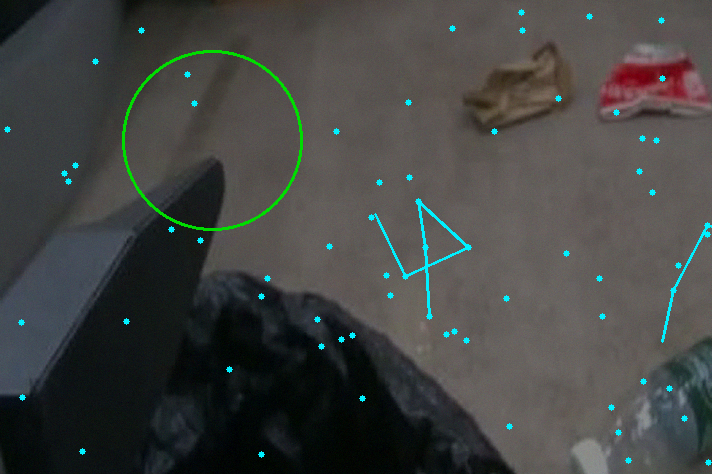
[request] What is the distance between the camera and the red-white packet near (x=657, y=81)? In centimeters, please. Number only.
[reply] 99.8
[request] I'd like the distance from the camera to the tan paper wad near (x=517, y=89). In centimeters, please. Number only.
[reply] 100.0
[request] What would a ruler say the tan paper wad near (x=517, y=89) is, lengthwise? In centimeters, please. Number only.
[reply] 16.9
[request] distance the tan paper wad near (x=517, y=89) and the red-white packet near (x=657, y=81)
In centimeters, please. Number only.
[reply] 21.1
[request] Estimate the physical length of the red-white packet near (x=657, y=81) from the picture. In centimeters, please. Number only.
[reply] 14.8
